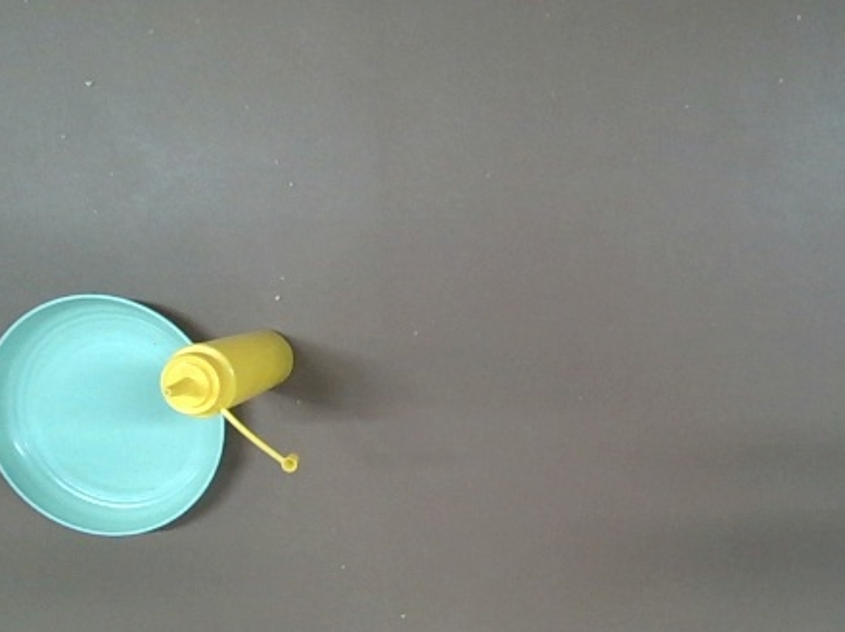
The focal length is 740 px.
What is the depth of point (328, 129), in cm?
57.3
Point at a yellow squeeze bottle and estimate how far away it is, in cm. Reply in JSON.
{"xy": [207, 378], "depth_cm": 45.4}
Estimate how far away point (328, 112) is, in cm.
57.0
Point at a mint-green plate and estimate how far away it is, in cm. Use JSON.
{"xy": [85, 435], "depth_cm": 61.4}
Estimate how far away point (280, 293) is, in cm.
59.6
